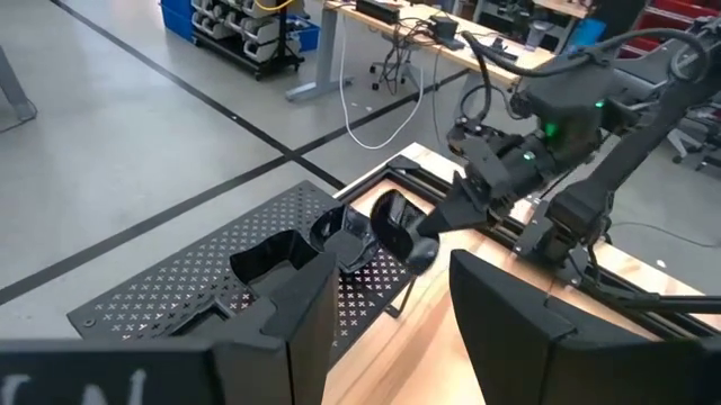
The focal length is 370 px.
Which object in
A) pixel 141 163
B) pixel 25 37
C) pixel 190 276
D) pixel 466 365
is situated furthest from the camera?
pixel 25 37

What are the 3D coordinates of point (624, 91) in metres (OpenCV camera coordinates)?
(0.266, -0.116, 0.367)

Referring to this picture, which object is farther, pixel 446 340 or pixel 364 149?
pixel 364 149

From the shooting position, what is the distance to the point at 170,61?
292.6cm

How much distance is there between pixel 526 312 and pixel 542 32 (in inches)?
93.96

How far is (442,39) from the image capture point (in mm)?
1859

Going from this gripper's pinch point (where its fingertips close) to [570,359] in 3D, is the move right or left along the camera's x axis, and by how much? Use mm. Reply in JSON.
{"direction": "right", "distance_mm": 21}

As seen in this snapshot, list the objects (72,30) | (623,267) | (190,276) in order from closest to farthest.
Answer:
(190,276), (623,267), (72,30)

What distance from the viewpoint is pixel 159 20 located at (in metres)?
3.52

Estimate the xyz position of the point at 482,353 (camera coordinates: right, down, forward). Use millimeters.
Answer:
(28, 34, 84)

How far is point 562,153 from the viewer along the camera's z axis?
1.208ft

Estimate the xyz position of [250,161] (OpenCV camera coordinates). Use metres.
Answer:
(-0.663, -0.261, 2.142)

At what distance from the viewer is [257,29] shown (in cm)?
271.4

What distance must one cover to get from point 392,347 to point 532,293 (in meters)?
0.48

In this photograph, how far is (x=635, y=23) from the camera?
3262 millimetres

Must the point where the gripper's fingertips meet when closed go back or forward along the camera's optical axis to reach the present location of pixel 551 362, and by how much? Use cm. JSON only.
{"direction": "back", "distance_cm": 5.1}

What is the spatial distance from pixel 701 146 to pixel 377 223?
402.3 centimetres

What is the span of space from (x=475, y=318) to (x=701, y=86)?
1.944 ft

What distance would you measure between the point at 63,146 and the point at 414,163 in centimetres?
208.5

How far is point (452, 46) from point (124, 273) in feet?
5.95

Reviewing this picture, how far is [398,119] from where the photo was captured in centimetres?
281.9

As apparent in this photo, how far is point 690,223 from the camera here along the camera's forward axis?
239.1cm

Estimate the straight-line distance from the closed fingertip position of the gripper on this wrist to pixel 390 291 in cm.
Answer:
32.4

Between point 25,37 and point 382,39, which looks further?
point 382,39

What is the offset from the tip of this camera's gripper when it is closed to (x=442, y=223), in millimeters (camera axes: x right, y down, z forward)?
(76, 0, 287)

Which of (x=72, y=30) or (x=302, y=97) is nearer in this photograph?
(x=302, y=97)

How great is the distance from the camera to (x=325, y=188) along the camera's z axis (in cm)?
207.8
